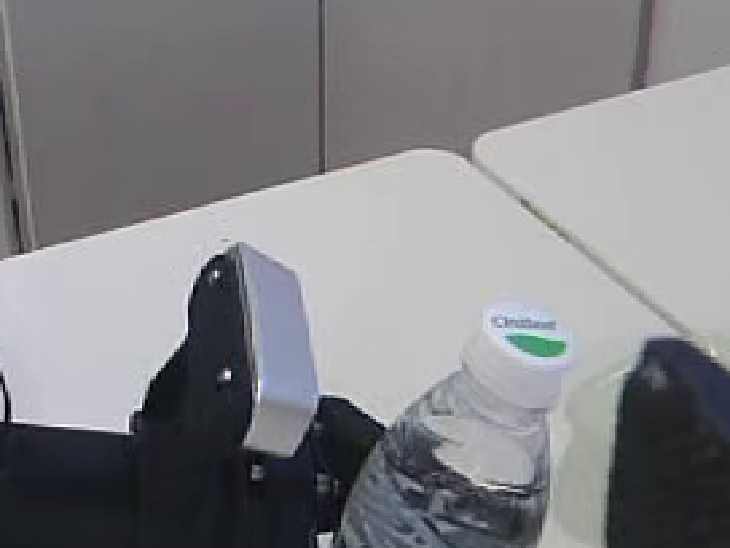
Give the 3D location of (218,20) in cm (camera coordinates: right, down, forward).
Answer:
(-16.8, -29.1, 148.8)

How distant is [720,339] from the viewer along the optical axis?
2.290 feet

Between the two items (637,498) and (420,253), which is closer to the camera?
(637,498)

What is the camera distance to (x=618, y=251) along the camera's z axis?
0.859 m

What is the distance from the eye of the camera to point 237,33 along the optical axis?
4.974ft

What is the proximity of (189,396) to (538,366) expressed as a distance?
114 millimetres

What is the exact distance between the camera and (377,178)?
92.2cm

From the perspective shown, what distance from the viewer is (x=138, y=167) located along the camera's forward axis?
1.508 meters

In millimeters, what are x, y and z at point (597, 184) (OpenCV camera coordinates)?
(161, -63, 930)

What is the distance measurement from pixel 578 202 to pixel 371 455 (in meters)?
0.484

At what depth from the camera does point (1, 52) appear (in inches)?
52.64

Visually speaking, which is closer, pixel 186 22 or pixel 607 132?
pixel 607 132

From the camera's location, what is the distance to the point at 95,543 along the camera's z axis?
0.424 metres

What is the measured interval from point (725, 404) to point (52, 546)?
344mm

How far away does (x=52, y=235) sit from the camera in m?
1.474

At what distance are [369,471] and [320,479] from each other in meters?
0.018

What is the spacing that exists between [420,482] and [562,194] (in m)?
0.516

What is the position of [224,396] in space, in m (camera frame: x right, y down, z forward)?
(-0.045, 0.038, 0.423)

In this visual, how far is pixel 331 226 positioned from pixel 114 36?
629 mm

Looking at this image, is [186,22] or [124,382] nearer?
[124,382]

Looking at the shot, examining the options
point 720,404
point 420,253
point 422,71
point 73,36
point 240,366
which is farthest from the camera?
point 422,71

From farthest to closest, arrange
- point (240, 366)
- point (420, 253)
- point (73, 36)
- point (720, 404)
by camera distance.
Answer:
1. point (73, 36)
2. point (420, 253)
3. point (240, 366)
4. point (720, 404)

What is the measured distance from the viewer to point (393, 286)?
81.6 cm
